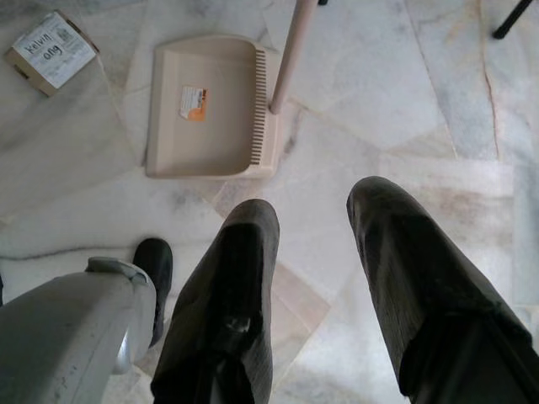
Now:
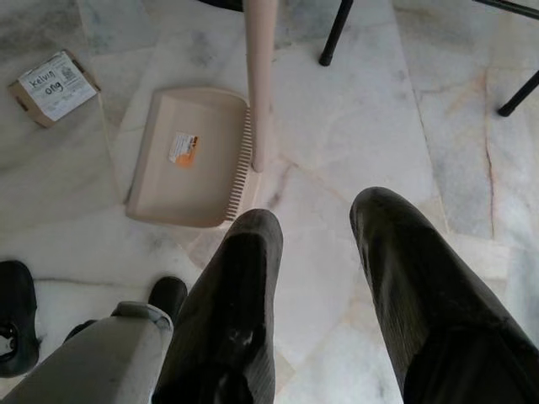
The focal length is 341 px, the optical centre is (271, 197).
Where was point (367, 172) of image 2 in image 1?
[375, 108]
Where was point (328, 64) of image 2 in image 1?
[325, 3]
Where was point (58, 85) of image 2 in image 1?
[56, 48]
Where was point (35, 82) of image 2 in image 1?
[31, 47]
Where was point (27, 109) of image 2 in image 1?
[28, 77]
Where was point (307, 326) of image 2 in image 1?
[337, 261]
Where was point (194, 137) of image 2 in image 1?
[203, 90]
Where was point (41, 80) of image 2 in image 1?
[37, 45]
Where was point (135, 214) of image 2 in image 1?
[155, 173]
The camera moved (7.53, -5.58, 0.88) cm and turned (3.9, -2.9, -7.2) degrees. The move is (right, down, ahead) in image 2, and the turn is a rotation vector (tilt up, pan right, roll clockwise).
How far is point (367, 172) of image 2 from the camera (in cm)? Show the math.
Same point in image 1: (375, 108)
Lens distortion: small
With the camera's turn undone = (375, 108) rotated by (-3.9, 2.9, 7.2) degrees = (402, 146)
Shift in x = 402 − 367 = 35 px
Pixels from centre = 402 − 271 = 131 px
Depth = (focal length × move right − pixels from centre × move ahead) / shift = (341 × 7.53 − 131 × 0.88) / 35 = (2567.73 − 115.28) / 35 = 2452.45 / 35 = 70.1 cm
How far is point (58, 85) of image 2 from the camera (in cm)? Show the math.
Same point in image 1: (56, 48)
Lens distortion: small
With the camera's turn undone = (56, 48) rotated by (-3.9, 2.9, 7.2) degrees = (103, 56)
Shift in x = 103 − 58 = 45 px
Pixels from centre = 103 − 271 = -168 px
Depth = (focal length × move right − pixels from centre × move ahead) / shift = (341 × 7.53 − (-168) × 0.88) / 45 = (2567.73 − (-147.84)) / 45 = 2715.57 / 45 = 60.3 cm
